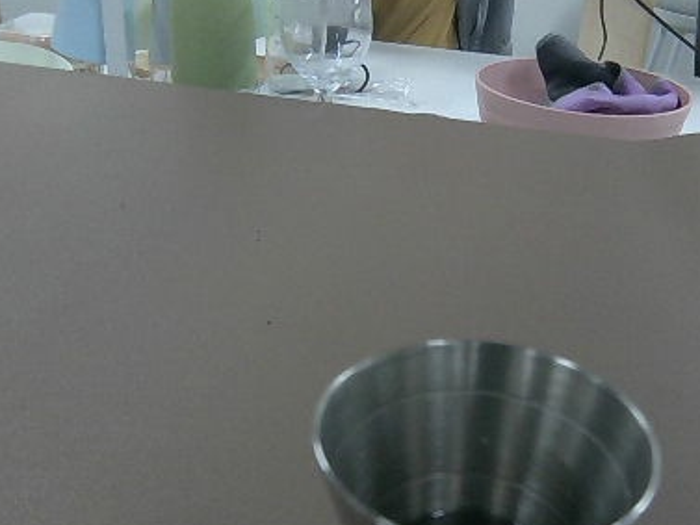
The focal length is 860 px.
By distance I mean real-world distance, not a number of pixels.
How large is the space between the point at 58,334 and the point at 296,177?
19.9 cm

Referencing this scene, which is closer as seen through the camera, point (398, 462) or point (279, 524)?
point (398, 462)

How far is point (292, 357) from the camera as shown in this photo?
346 millimetres

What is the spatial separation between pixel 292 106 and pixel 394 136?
0.307 feet

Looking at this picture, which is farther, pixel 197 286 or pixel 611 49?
pixel 611 49

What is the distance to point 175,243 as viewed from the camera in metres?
0.434

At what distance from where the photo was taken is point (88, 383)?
12.94 inches

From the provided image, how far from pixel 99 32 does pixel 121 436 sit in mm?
625

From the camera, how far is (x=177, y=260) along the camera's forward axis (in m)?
0.420

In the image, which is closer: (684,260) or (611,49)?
(684,260)

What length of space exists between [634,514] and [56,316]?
0.308 m

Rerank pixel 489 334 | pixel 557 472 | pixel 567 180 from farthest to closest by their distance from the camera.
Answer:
1. pixel 567 180
2. pixel 489 334
3. pixel 557 472

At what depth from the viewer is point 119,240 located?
0.437m

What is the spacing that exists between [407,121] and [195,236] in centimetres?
23.4

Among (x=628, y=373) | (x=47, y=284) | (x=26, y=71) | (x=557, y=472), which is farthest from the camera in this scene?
(x=26, y=71)

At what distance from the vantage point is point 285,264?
0.419 metres

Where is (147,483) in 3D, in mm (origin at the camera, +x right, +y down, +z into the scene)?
(-64, 70, 280)

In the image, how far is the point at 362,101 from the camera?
99.8 cm

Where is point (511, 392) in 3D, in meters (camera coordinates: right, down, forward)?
(0.025, 0.021, 0.134)

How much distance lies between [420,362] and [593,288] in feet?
0.952

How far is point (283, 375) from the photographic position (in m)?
0.335

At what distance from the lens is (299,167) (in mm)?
534

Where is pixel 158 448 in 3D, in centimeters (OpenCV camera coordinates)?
(-6.3, 6.2, 29.5)
